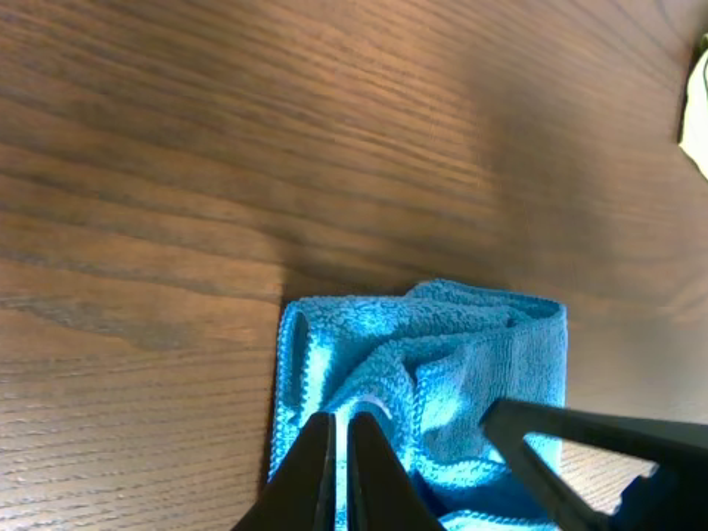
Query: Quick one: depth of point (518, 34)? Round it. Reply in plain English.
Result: I'd estimate 28 cm.
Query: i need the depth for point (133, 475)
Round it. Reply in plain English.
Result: Looks like 16 cm.
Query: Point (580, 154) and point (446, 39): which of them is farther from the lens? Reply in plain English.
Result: Point (580, 154) is further away.
